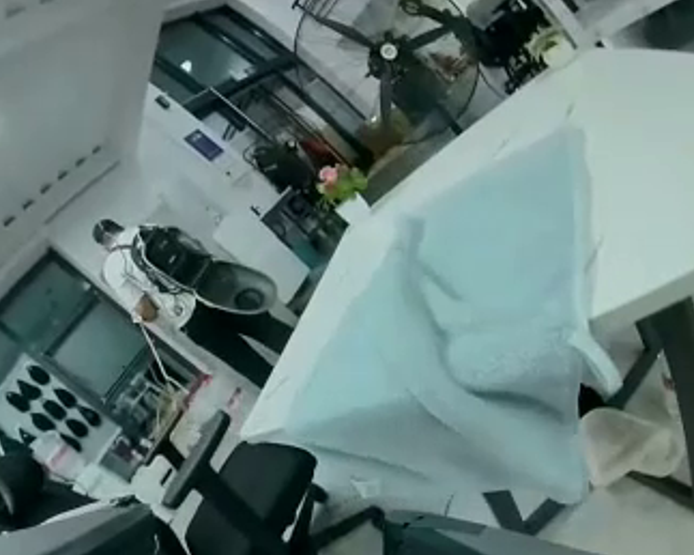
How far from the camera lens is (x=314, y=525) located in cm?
109.0

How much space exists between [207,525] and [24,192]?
3254 millimetres

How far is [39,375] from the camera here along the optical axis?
2114mm

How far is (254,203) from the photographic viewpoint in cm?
386.7

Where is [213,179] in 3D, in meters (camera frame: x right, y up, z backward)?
(-1.508, 1.208, -3.660)

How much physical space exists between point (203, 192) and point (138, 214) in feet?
2.587

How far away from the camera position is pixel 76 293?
8.581ft

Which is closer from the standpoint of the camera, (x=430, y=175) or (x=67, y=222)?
(x=430, y=175)

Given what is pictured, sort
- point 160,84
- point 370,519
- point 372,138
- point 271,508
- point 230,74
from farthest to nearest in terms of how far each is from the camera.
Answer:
point 372,138
point 230,74
point 160,84
point 370,519
point 271,508

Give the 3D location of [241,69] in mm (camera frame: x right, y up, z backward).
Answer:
(-1595, 3628, -5159)

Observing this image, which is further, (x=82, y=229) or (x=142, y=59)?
(x=82, y=229)

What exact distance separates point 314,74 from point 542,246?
7246mm

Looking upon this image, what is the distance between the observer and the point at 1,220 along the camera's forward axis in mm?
1961

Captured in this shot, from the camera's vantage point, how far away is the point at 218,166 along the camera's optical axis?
12.390ft

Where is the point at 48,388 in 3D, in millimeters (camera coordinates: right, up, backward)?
(-2787, -929, -2120)

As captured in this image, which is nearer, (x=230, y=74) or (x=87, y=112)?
(x=87, y=112)

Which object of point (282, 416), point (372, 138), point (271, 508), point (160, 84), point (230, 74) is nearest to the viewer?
point (282, 416)

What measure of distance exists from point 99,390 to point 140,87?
290.8 cm

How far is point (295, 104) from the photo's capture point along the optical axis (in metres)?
5.587

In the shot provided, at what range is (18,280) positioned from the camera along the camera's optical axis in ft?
7.448

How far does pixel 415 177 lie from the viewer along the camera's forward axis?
794 millimetres

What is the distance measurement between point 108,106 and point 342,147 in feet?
12.844

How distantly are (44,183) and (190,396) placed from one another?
8.364ft
